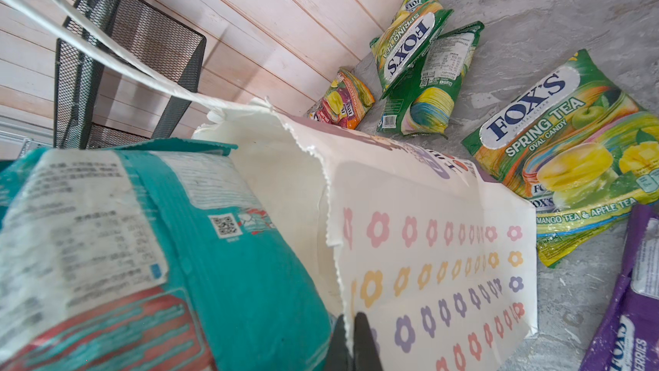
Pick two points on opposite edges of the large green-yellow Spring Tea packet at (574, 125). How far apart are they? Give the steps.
Physical size ≈ 13.1 cm
Endpoints: (543, 78), (630, 208)
Apparent size = √((630 - 543)² + (208 - 78)²) = 156 px
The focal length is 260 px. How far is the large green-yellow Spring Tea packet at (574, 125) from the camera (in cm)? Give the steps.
Depth = focal length × physical size / apparent size = 260 × 13.1 / 156 = 21.8 cm
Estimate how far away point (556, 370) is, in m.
0.229
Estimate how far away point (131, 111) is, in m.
0.565
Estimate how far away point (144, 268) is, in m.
0.078
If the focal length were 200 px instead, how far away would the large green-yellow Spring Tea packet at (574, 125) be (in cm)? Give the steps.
Depth = focal length × physical size / apparent size = 200 × 13.1 / 156 = 16.8 cm
